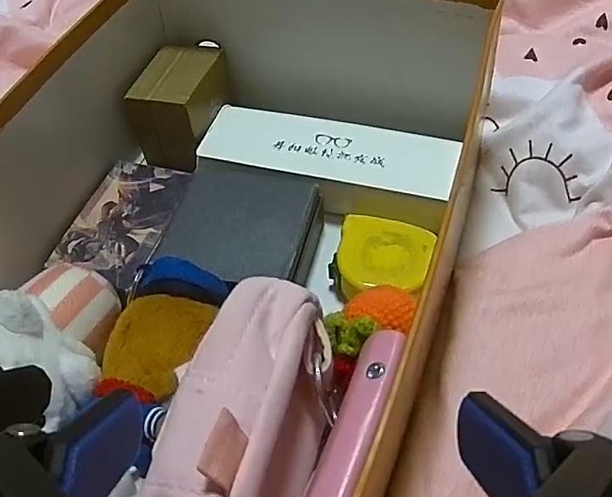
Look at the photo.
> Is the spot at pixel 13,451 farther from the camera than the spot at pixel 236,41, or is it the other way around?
The spot at pixel 236,41, it's more distant.
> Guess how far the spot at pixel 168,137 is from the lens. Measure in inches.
Depth: 14.4in.
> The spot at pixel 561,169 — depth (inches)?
13.6in.
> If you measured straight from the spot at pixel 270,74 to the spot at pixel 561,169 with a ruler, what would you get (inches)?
I'd say 7.5in.
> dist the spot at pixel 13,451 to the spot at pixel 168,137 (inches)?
Around 12.0in.
